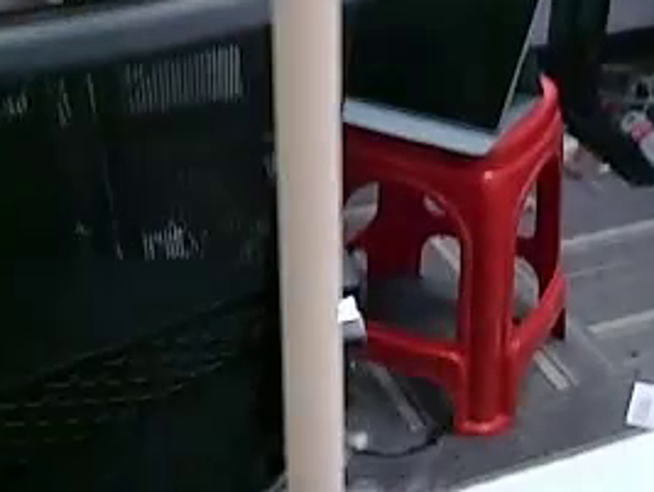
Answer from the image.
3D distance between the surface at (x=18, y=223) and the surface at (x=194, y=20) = 14.5 centimeters
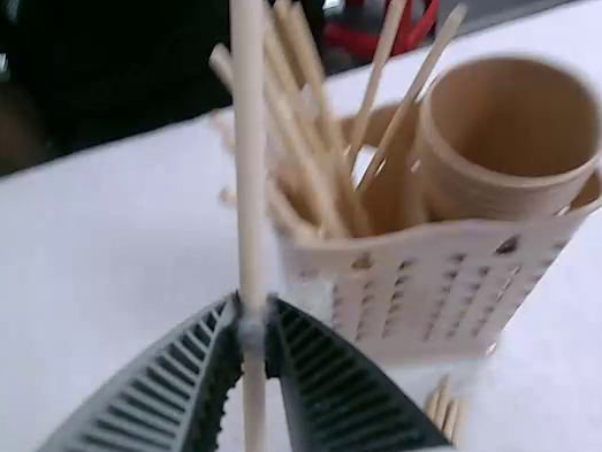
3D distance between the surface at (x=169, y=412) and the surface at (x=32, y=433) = 31.1 centimeters
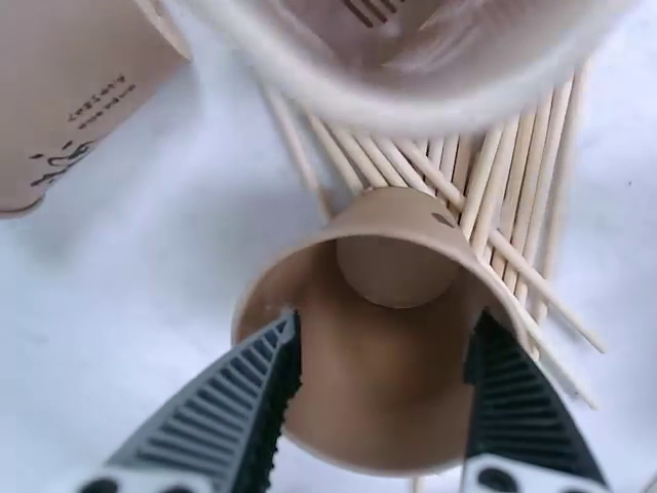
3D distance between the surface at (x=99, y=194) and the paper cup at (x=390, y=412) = 16.0 centimeters
